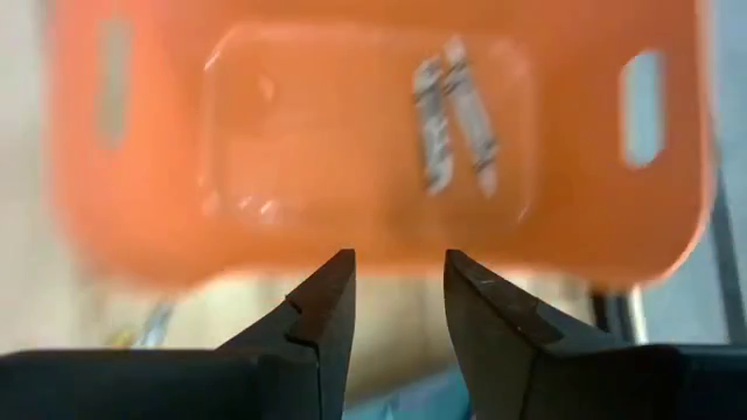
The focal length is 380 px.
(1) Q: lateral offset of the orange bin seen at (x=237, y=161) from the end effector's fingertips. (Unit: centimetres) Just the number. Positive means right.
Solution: -10.2
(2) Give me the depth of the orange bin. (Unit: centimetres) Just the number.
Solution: 25.7
